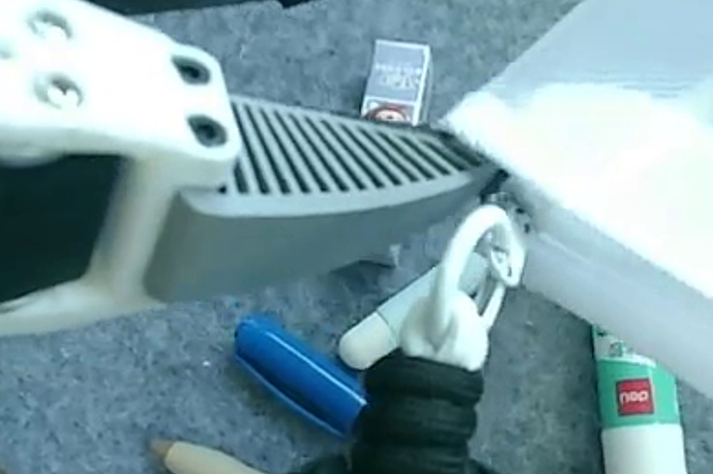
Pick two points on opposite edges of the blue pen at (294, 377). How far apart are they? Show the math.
Actual span ≈ 1.6 cm
Edge pixels: (280, 400), (313, 349)
Span in the image = sqrt((313 - 280)^2 + (400 - 349)^2) = 61 px
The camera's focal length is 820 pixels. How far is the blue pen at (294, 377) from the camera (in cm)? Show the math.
Depth = focal length * actual span / span in the image = 820 * 1.6 / 61 = 21.5 cm
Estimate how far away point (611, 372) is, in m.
0.205
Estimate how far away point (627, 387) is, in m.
0.202
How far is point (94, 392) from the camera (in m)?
0.222
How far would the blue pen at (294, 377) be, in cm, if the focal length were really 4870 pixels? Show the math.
Depth = focal length * actual span / span in the image = 4870 * 1.6 / 61 = 127.7 cm
